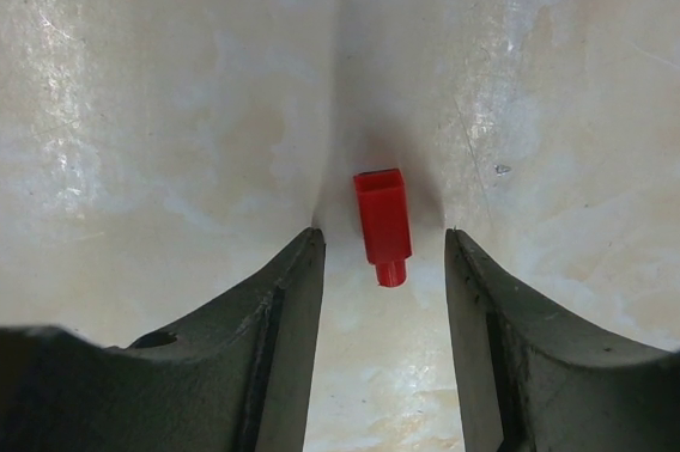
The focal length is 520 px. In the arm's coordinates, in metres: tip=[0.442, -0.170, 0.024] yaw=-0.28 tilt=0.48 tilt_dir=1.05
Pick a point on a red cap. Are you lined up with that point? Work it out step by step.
Red cap: at (380, 187)
Spot straight below the gripper: (383, 241)
Error right in the image ≈ -0.001 m
Error up in the image ≈ 0.018 m
Image right, in the arm's axes = (cos(yaw), sin(yaw)) = (cos(-0.28), sin(-0.28)) = (0.961, -0.276)
Image up, in the arm's axes = (-sin(yaw), cos(yaw)) = (0.276, 0.961)
Move = error right × image right + error up × image up = -0.001 × (0.961, -0.276) + 0.018 × (0.276, 0.961) = (0.004, 0.018) m
Goal = tip + move = (0.442, -0.170) + (0.004, 0.018) = (0.446, -0.152) m
Length of the move = √(0.004² + 0.018²) = 0.018 m
Lined up (within 0.02 m)? 0.018 < 0.02, so yes
